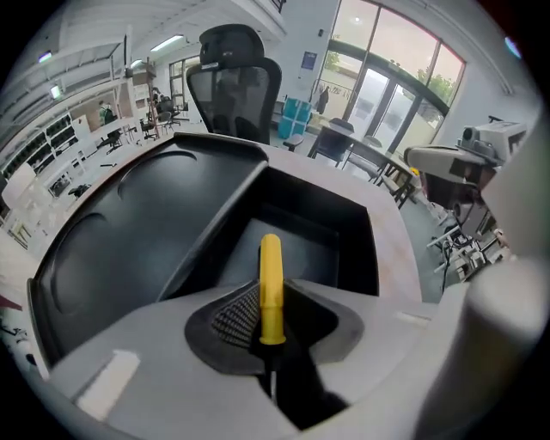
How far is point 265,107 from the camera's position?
1.383 feet

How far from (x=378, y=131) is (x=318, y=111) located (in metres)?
1.843

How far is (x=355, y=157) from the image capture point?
1.473 m

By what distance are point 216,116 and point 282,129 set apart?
2.671 meters

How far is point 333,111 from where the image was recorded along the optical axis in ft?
9.034

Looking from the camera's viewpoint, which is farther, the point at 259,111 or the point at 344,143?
the point at 344,143

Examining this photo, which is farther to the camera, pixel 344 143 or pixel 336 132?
pixel 344 143

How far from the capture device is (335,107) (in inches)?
105.26

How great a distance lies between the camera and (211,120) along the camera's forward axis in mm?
575

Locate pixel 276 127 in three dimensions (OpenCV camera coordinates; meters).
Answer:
(0.157, -2.532, 3.195)

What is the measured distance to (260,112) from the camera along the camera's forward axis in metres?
0.444

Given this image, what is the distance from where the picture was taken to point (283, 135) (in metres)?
2.750

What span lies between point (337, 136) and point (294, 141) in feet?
2.101

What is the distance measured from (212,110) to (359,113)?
414.7cm

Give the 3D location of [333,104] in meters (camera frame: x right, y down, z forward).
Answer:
(1.704, -3.070, 2.620)

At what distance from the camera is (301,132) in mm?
2650

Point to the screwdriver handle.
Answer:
(270, 276)

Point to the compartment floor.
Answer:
[323, 253]
